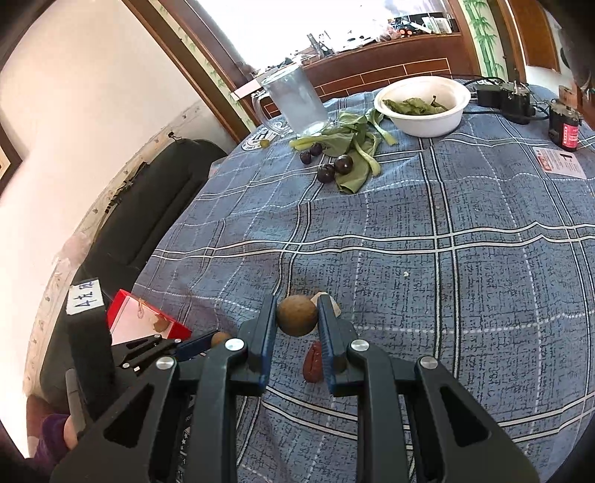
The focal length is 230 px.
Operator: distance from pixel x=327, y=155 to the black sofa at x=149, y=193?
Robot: About 103.3 cm.
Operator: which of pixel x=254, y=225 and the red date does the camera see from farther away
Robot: Pixel x=254, y=225.
